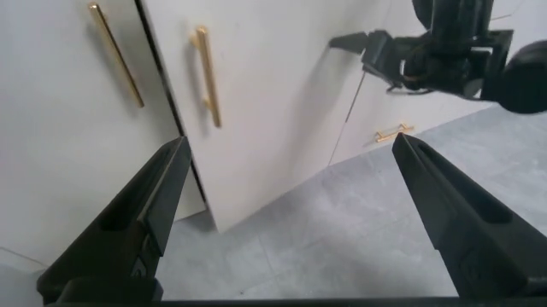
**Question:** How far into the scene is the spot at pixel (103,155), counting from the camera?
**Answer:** 47.3 centimetres.

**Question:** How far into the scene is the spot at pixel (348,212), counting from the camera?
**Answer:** 92.5 centimetres.

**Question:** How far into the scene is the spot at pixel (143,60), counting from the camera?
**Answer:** 36.8 centimetres.

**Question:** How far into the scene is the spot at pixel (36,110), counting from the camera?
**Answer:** 36.1 centimetres.

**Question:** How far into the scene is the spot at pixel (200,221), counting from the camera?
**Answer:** 86.6 centimetres.

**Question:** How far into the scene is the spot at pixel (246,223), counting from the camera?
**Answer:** 88.1 centimetres.

